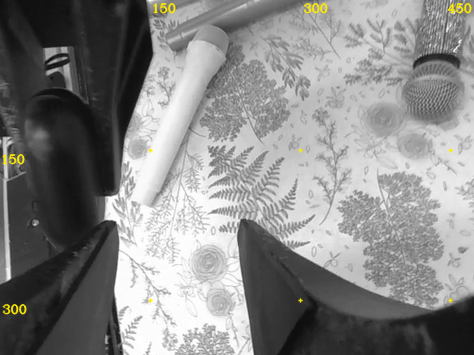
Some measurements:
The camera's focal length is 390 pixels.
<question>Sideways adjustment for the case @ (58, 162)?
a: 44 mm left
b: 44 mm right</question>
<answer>a</answer>
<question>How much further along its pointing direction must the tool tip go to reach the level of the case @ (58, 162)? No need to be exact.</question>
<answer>16 mm</answer>
